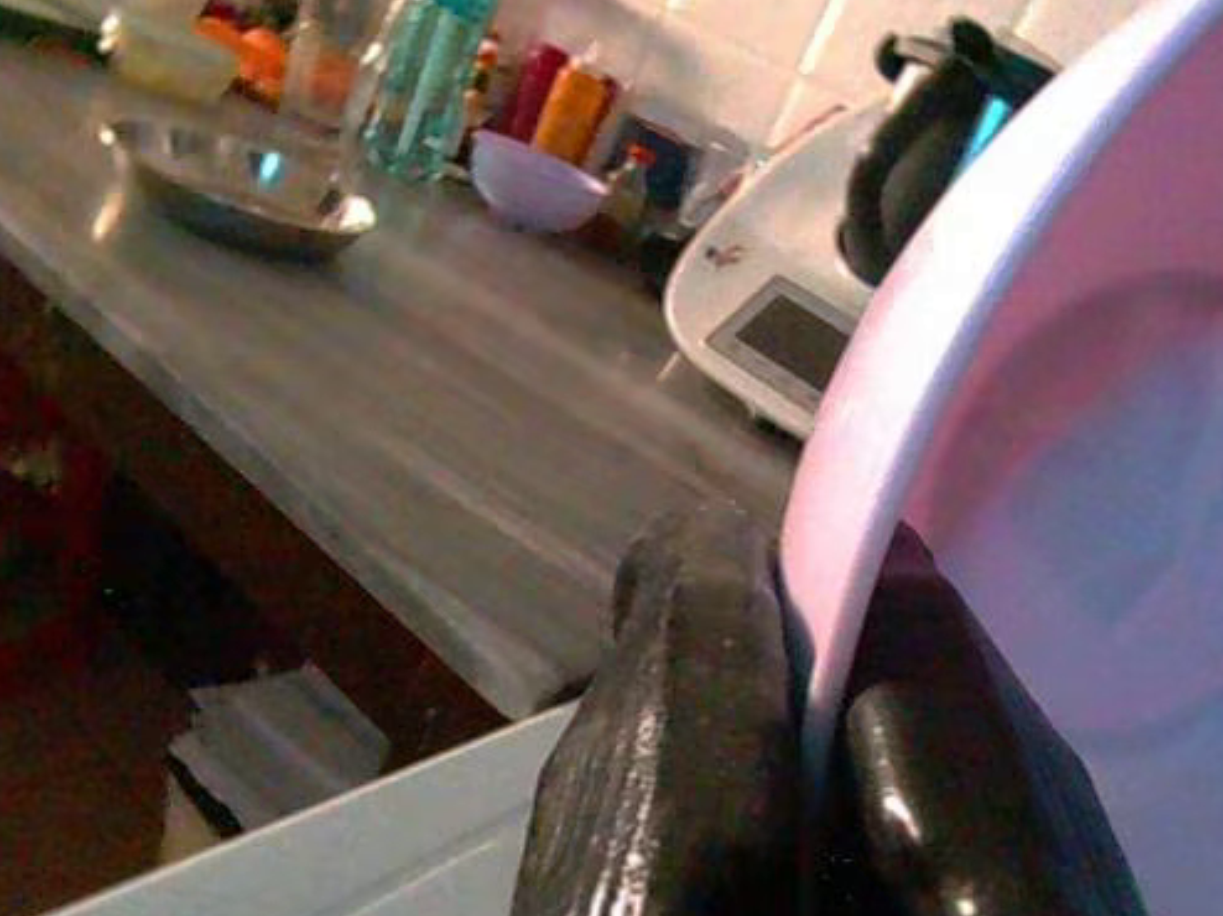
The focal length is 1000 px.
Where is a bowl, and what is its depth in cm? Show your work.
Location: (528, 186)
Opposite edges: (474, 165), (589, 215)
Span in pixels = sqrt((589 - 474)^2 + (215 - 165)^2) = 125 px
True span: about 11.6 cm
Depth = focal length * true span / span in pixels = 1000 * 11.6 / 125 = 92.8 cm
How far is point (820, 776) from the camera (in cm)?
6.6
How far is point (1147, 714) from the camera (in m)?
0.14
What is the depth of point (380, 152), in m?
0.91
